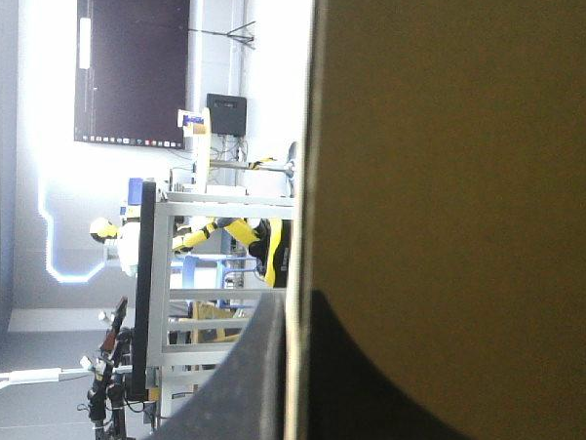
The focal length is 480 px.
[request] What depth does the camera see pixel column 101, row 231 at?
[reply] Approx. 3.51 m.
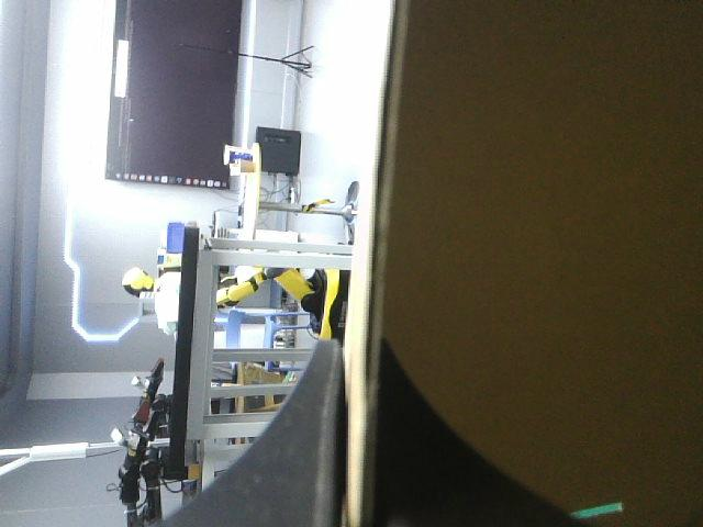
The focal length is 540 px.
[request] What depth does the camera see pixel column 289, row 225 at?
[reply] Approx. 6.68 m.
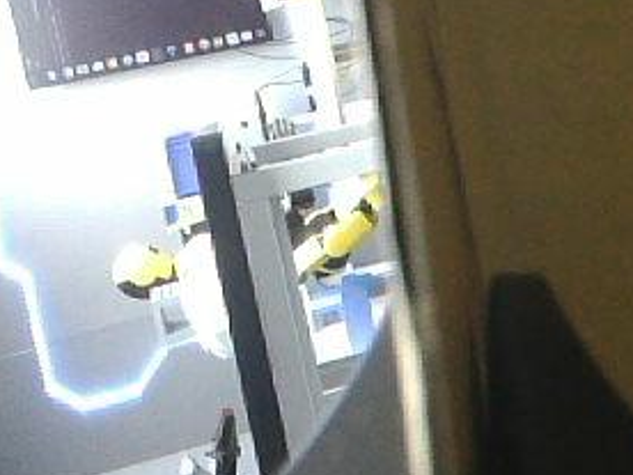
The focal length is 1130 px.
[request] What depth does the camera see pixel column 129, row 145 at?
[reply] Approx. 6.57 m.
